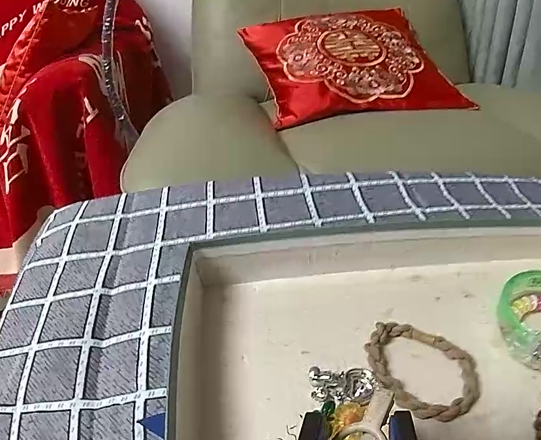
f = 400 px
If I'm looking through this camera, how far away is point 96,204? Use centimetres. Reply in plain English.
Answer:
In camera coordinates, point 96,204 has a depth of 33.7 cm.
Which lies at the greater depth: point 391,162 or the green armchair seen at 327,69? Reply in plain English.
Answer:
Comparing the green armchair seen at 327,69 and point 391,162, the more distant object is the green armchair seen at 327,69.
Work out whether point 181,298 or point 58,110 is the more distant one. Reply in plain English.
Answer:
Between point 181,298 and point 58,110, the object deeper in the scene is point 58,110.
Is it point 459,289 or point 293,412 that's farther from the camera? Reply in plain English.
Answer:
Seen from the camera, of point 459,289 and point 293,412 the further one is point 459,289.
